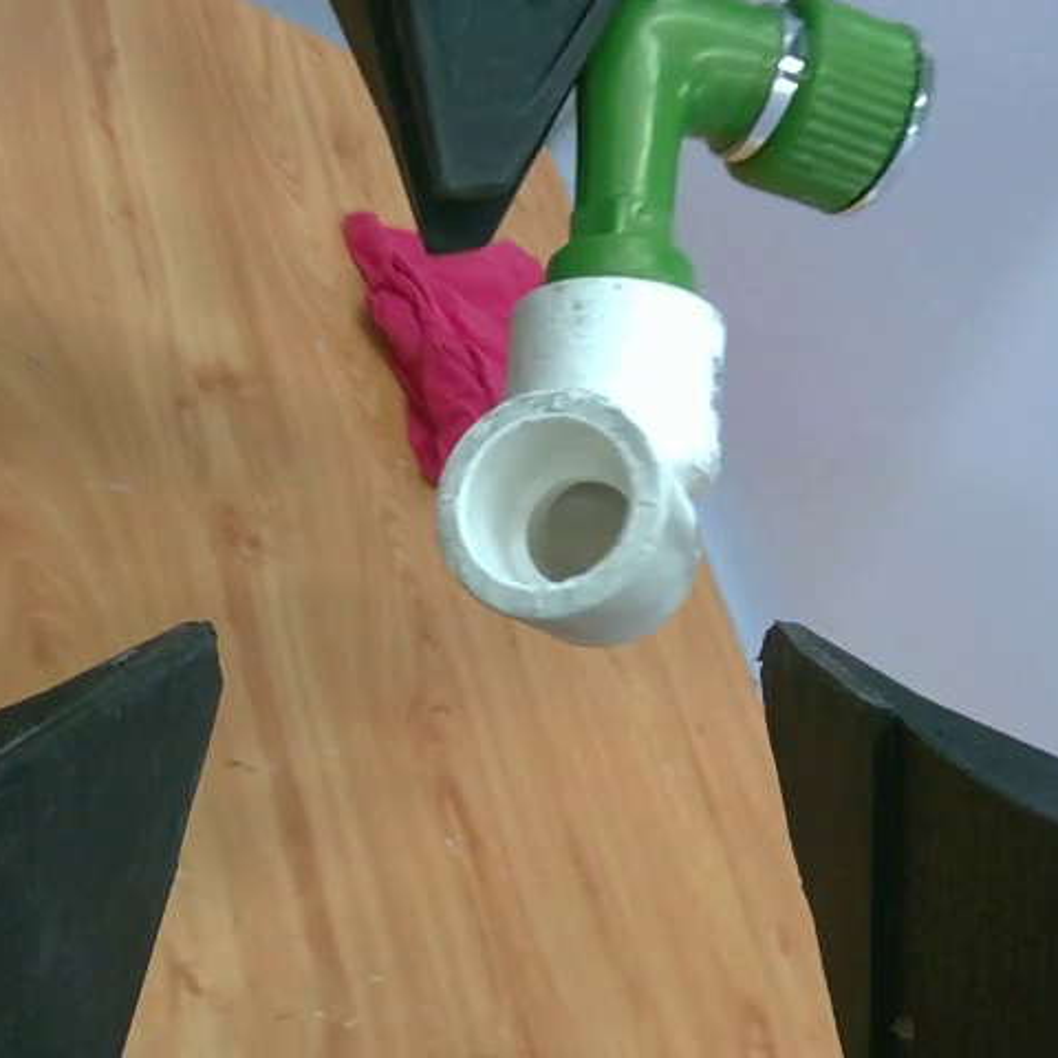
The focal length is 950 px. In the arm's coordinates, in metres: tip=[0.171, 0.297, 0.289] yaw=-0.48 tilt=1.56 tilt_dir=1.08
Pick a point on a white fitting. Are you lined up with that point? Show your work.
White fitting: at (583, 463)
Where the gripper would land if lowered vertically: (487, 648)
Gap right in the picture ≈ -0.005 m (measured in the arm's xy plane; from this camera angle, the point appears right of the landing spot)
Gap up in the picture ≈ 0.019 m
Picture right, in the arm's axes = (cos(yaw), sin(yaw)) = (cos(-0.48), sin(-0.48)) = (0.887, -0.462)
Picture up, in the arm's axes = (-sin(yaw), cos(yaw)) = (0.462, 0.887)
Move = gap right × picture right + gap up × picture up = -0.005 × (0.887, -0.462) + 0.019 × (0.462, 0.887) = (0.004, 0.019) m
Goal = tip + move = (0.171, 0.297) + (0.004, 0.019) = (0.175, 0.316) m
Length of the move = √(0.004² + 0.019²) = 0.019 m
Lined up (within 0.02 m)? 0.019 < 0.02, so yes
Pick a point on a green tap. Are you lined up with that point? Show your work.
Green tap: at (790, 82)
Where the gripper would land if lowered vertically: (487, 648)
Gap right in the picture ≈ 0.009 m
Gap up in the picture ≈ 0.097 m
Picture right, in the arm's axes = (cos(yaw), sin(yaw)) = (cos(-0.48), sin(-0.48)) = (0.887, -0.462)
Picture up, in the arm's axes = (-sin(yaw), cos(yaw)) = (0.462, 0.887)
Move = gap right × picture right + gap up × picture up = 0.009 × (0.887, -0.462) + 0.097 × (0.462, 0.887) = (0.053, 0.082) m
Goal = tip + move = (0.171, 0.297) + (0.053, 0.082) = (0.224, 0.379) m
Length of the move = √(0.053² + 0.082²) = 0.098 m
Lined up (within 0.02 m)? 0.098 ≥ 0.02, so no
